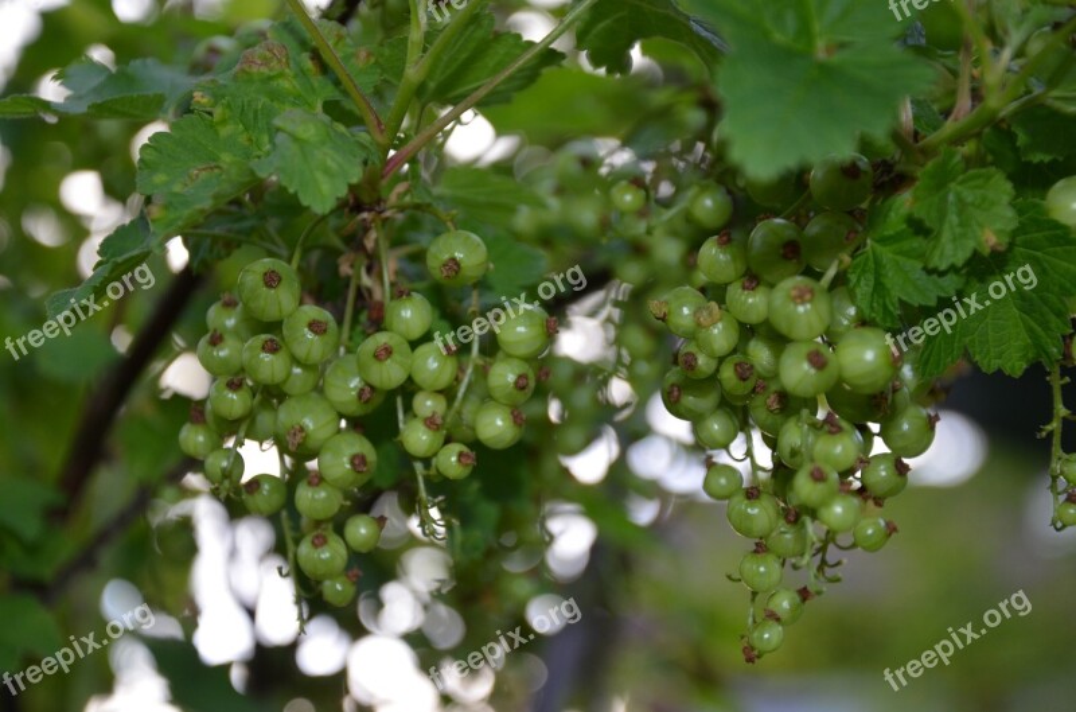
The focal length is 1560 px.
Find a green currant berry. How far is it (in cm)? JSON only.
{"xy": [800, 308], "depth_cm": 24.4}
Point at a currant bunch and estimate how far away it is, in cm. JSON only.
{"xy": [790, 385], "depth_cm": 24.5}
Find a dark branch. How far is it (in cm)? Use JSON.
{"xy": [120, 390], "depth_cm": 39.4}
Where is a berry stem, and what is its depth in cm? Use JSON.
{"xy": [470, 362], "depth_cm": 28.2}
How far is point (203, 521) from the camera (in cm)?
43.7
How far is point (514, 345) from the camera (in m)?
0.278
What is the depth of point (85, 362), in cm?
42.7
